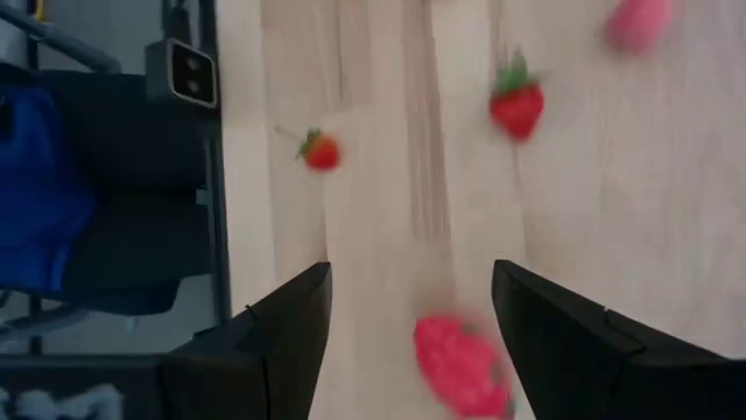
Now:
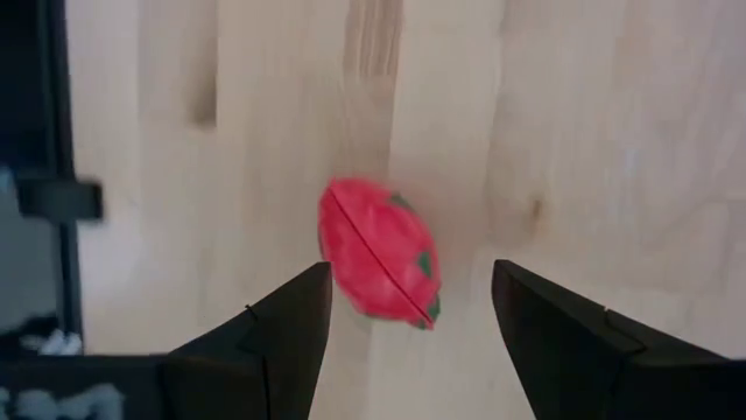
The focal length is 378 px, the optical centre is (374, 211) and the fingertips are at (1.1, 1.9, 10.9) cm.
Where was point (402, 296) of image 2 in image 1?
[484, 400]
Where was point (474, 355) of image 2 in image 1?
out of view
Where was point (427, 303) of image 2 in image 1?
[503, 403]
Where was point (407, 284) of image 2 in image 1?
[485, 390]
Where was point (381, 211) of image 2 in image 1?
[459, 339]
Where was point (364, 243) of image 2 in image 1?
[451, 363]
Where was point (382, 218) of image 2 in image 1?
[461, 344]
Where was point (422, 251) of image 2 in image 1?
[492, 365]
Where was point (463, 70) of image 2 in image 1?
[497, 228]
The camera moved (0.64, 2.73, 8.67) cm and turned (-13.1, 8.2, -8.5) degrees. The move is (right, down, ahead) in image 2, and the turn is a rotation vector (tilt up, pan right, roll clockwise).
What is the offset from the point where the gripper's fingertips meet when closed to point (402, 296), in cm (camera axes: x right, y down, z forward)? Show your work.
In image 1: (484, 400)
Lens distortion: small, but there's too little parallax to triangulate reliably
Depth ≈ 15.3 cm
Right of the camera = (x - centre x) × depth / focal length = (402 - 374) × 15.3 / 378 = 1.1 cm
Down from the camera = (y - centre y) × depth / focal length = (296 - 211) × 15.3 / 378 = 3.4 cm
From the fingertips = (right, down, depth) - fingertips = (1.1, 3.4, 15.3) - (1.1, 1.9, 10.9) = (0.0, 1.5, 4.4) cm
If I closed now, would that point be between the fingertips? no
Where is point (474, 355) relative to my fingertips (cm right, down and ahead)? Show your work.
In image 1: out of view, so can't triangulate
Depth ≈ 19.8 cm
Right of the camera = (x - centre x) × depth / focal length = (474 - 374) × 19.8 / 378 = 5.2 cm
Down from the camera = (y - centre y) × depth / focal length = (355 - 211) × 19.8 / 378 = 7.5 cm
From the fingertips = (right, down, depth) - fingertips = (5.2, 7.5, 19.8) - (1.1, 1.9, 10.9) = (4.1, 5.6, 8.9) cm
If I closed now, would that point be between the fingertips? no
